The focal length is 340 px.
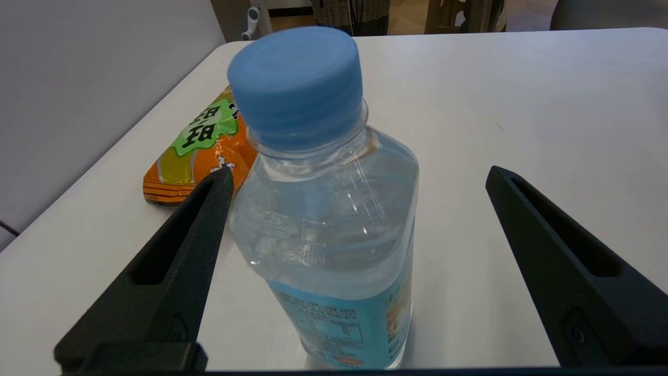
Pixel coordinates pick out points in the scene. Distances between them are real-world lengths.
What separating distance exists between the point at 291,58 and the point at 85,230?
0.32 metres

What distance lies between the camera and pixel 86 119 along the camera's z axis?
359 mm

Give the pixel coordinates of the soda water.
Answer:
[329,230]

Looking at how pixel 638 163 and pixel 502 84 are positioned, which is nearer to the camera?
pixel 638 163

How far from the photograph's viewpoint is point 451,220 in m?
0.25

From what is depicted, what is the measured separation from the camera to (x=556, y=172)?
0.866ft

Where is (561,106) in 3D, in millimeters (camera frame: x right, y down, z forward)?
(212, -82, 318)

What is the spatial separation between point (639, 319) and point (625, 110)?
1.063ft

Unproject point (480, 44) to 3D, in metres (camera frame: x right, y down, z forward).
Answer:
(0.179, -0.188, 0.424)

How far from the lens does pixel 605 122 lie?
29.3 centimetres

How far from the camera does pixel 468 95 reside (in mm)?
352

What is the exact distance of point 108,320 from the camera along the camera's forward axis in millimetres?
65

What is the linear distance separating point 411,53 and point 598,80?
0.21m

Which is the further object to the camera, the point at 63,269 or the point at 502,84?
the point at 502,84

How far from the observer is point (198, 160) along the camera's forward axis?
0.27m

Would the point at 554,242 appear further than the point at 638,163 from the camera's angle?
No

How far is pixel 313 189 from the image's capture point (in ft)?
0.30

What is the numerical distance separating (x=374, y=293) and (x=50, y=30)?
405 millimetres
